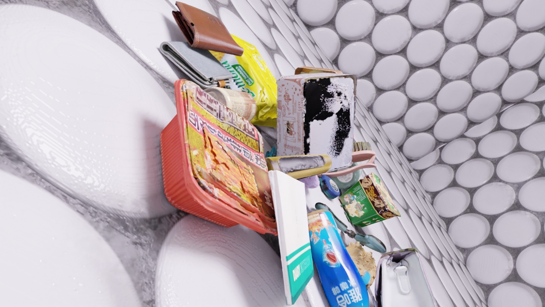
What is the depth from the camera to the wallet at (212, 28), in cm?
71.2
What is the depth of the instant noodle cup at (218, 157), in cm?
48.3
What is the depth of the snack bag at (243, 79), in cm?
83.0
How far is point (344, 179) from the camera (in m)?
0.995
